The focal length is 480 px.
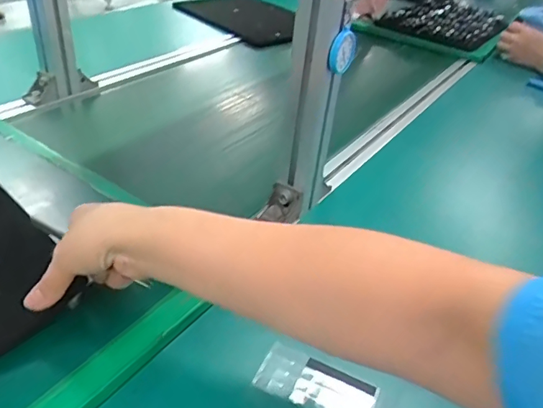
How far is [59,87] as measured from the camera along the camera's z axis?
0.703 metres

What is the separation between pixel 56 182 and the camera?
1.753 feet

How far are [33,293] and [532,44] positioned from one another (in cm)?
93.2

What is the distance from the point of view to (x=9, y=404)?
0.340 metres

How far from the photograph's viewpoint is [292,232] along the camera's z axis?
1.051 feet

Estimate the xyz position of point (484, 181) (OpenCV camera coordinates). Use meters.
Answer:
(0.582, -0.060, 1.310)

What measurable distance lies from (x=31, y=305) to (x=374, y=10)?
3.157ft

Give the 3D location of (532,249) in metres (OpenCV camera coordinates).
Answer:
(0.762, 0.133, 1.401)

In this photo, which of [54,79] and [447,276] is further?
[54,79]

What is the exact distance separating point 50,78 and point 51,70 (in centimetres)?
1.2

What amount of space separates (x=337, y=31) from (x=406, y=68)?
71.3cm

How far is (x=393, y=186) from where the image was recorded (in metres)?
1.641

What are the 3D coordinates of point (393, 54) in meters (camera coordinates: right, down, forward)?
(0.275, -0.337, 1.080)

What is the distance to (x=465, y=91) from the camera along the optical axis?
106.3 cm

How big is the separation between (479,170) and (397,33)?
0.489 metres

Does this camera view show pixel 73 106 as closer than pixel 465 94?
Yes

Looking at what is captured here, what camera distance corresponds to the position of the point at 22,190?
1.768 ft

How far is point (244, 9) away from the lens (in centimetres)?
106.0

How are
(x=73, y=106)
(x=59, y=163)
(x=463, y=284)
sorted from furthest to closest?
(x=73, y=106) > (x=59, y=163) > (x=463, y=284)

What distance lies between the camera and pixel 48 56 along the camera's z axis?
67.8 cm

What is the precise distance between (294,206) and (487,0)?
1.133 metres

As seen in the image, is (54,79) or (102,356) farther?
(54,79)

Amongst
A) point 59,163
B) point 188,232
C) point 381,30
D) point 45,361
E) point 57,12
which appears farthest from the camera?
point 381,30
